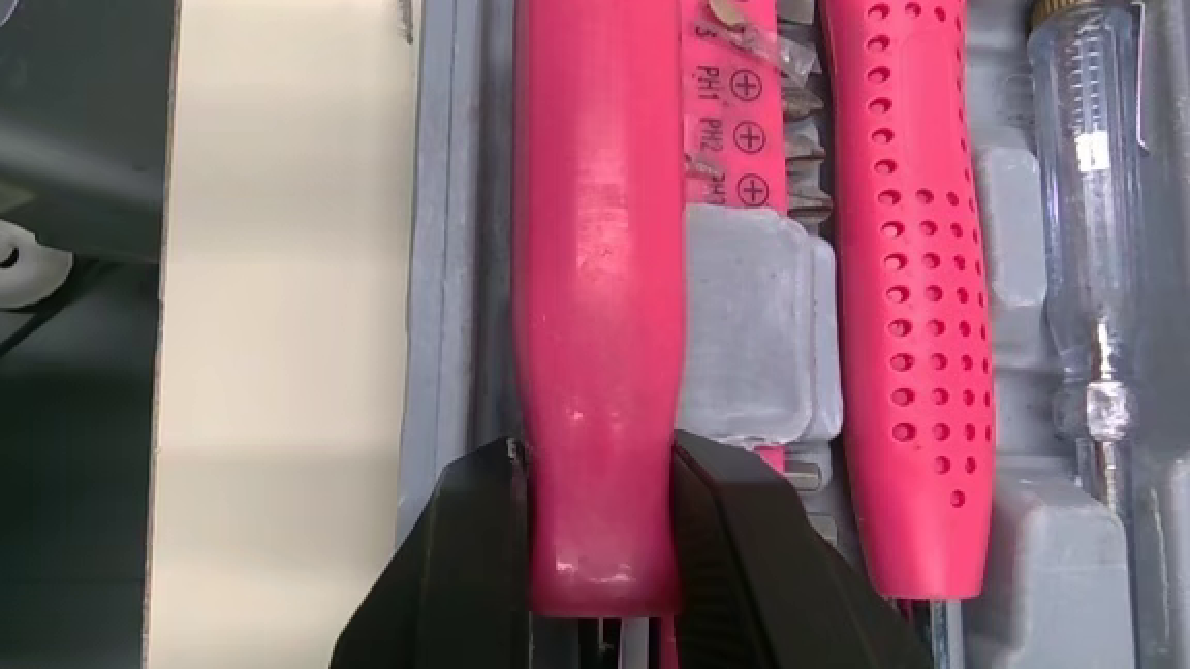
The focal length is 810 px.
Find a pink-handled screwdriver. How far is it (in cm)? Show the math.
Position in the image: (596, 257)
Edge pixels: (519, 381), (678, 381)
Apparent size = 678 − 519 = 159 px
True size ≈ 1.8 cm
Depth = focal length × true size ÷ apparent size = 810 × 1.8 ÷ 159 = 9.2 cm
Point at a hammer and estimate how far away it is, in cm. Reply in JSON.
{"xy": [912, 257], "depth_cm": 10.8}
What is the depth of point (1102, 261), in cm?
11.8
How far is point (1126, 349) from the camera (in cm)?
11.7
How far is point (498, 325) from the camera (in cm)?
11.5
